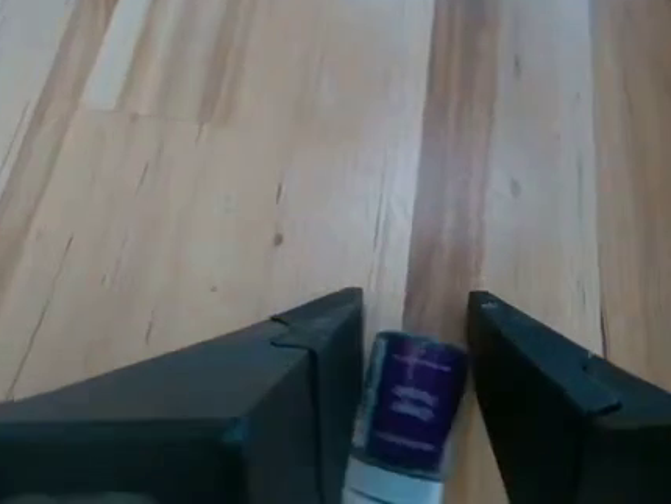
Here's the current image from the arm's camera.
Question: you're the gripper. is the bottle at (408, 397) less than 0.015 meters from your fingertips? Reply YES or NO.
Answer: NO

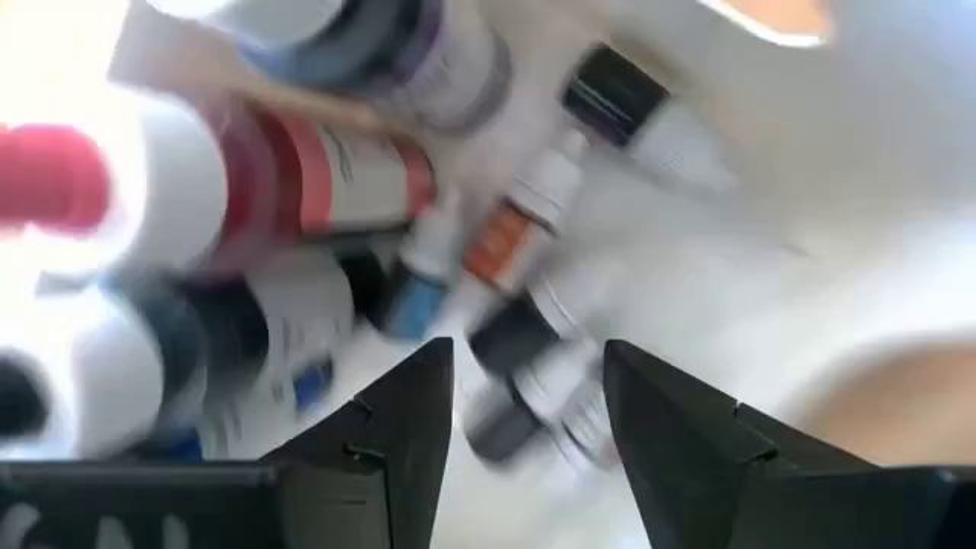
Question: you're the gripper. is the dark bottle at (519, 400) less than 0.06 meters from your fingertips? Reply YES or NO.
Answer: YES

